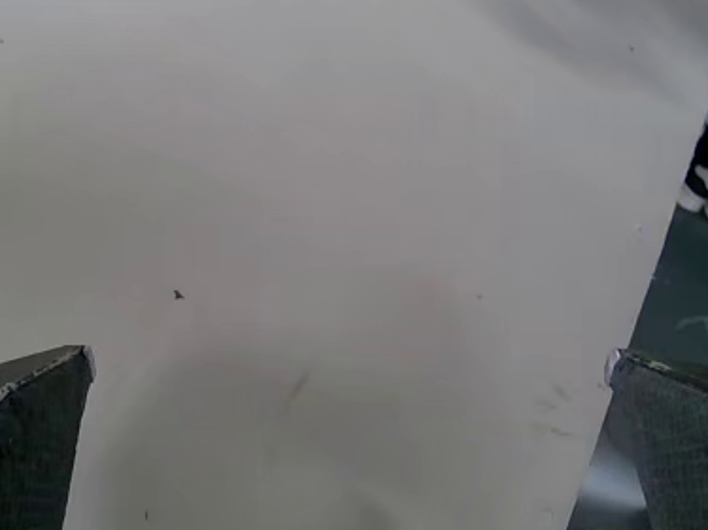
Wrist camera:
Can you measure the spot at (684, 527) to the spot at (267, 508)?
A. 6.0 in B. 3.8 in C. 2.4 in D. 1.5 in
C.
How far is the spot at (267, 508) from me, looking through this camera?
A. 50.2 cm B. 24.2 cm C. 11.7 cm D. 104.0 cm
C.
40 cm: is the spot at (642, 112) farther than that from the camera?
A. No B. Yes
A.
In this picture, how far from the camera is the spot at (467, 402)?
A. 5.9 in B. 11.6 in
A.
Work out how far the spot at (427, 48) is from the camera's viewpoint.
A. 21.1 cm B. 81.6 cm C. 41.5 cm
A.
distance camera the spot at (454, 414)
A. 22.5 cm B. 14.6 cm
B.
